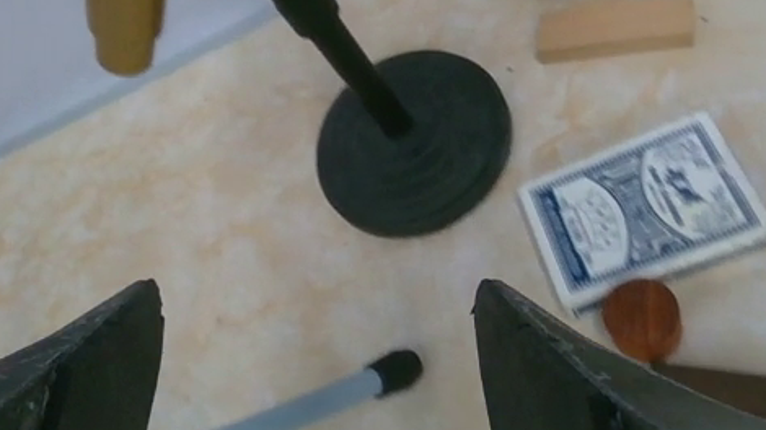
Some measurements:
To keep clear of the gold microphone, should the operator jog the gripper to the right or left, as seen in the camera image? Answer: right
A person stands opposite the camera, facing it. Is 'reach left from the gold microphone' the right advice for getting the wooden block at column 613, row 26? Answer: yes
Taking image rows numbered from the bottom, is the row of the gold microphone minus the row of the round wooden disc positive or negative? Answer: positive
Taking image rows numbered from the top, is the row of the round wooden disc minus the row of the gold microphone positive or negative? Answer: positive
